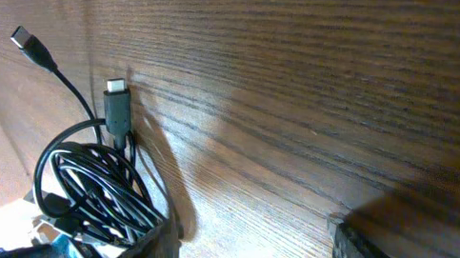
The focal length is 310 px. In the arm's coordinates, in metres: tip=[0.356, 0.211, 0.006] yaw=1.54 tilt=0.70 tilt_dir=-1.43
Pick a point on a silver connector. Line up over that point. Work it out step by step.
Silver connector: at (116, 85)
Going straight down, the gripper lands at: (292, 204)
Gap right in the image ≈ -0.108 m
Gap up in the image ≈ 0.014 m
Image right, in the arm's axes = (cos(yaw), sin(yaw)) = (cos(1.54), sin(1.54)) = (0.031, 1.000)
Image up, in the arm's axes = (-sin(yaw), cos(yaw)) = (-1.000, 0.031)
Move = gap right * image right + gap up * image up = -0.108 * (0.031, 1.000) + 0.014 * (-1.000, 0.031) = (-0.017, -0.108) m
Goal = tip + move = (0.356, 0.211) + (-0.017, -0.108) = (0.339, 0.103) m
Distance to move = sqrt((-0.017)^2 + (-0.108)^2) = 0.109 m
Lined up before the move (within 0.02 m)? 0.109 >= 0.02, so no
